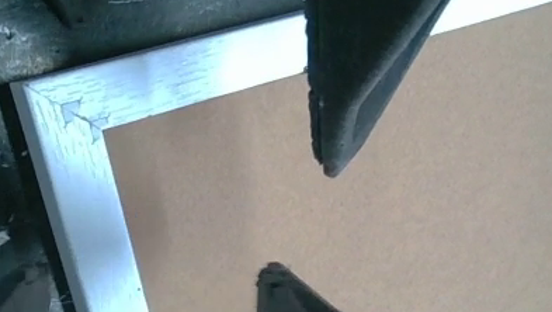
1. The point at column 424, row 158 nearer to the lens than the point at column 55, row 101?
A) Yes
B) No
B) No
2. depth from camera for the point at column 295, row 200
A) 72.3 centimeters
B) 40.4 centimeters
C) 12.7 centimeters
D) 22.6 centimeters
D) 22.6 centimeters
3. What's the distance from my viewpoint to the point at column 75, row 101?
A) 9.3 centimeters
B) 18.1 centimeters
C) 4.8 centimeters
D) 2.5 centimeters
B) 18.1 centimeters
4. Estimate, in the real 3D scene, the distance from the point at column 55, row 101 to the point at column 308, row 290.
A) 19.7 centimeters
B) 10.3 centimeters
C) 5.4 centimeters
B) 10.3 centimeters
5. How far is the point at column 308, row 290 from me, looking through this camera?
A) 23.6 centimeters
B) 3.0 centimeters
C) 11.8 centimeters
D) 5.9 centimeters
C) 11.8 centimeters
